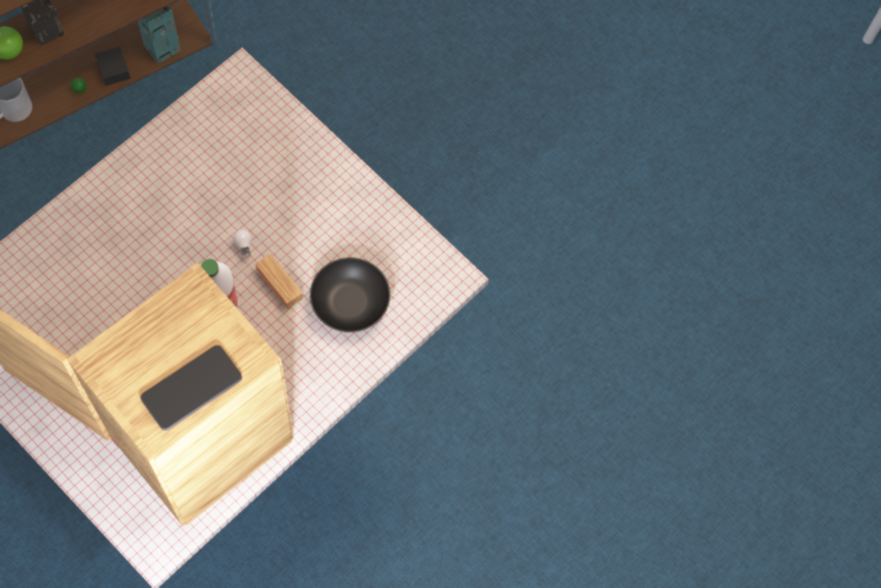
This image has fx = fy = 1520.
From the camera's viewpoint, is the phone at column 191, row 388 closer in than the bulb at column 242, row 243? yes
How much distance lies between the bulb at column 242, row 243 and the phone at column 191, row 388, point to point in cm? No need to be exact. Write numbers in words. fifty-eight centimetres
If you stretched a string from the surface at column 252, row 282 straight to the block at column 279, row 281, how long would it be in cm? No need to be exact. Write numbers in words. six centimetres
How far does the camera sit from the block at column 279, row 281 in cm? No need to be exact. Write numbers in words. two hundred seventy-seven centimetres
Tell me the distance from the viewpoint to the surface at column 147, row 460. Give it in cm. No need to be exact. Write numbers in words. two hundred twenty-seven centimetres
